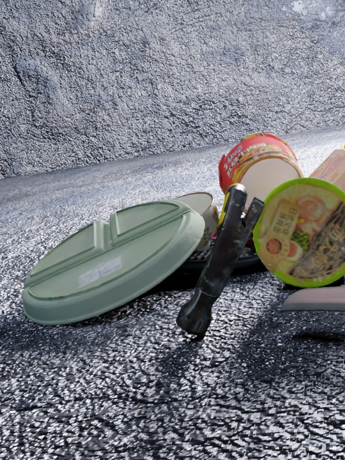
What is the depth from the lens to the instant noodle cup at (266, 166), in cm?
93.5
